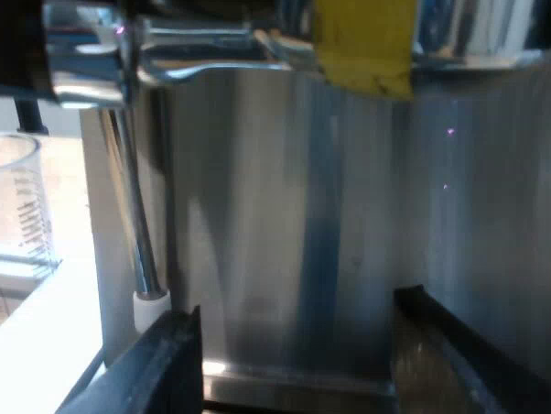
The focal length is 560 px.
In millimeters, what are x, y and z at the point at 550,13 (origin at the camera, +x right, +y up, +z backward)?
(42, 30, -86)

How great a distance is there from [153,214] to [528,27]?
133 mm

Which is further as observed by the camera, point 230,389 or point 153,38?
point 230,389

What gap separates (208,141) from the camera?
0.579 feet

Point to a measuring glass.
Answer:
(16,203)

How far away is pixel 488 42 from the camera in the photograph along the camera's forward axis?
0.085m

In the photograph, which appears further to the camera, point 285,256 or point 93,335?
point 93,335

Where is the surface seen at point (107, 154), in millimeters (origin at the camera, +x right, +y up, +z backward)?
(-53, 17, -179)

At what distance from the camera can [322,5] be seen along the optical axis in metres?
0.085

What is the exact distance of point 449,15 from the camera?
82mm

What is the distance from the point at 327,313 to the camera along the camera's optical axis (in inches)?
7.72

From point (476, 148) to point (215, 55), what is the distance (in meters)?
0.096

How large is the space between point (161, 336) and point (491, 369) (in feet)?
0.180

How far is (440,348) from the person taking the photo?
91 millimetres

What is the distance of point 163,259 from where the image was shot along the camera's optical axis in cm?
19.5

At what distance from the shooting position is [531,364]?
0.189 m

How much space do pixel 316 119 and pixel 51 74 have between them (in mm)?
90

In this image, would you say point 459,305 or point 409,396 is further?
point 459,305
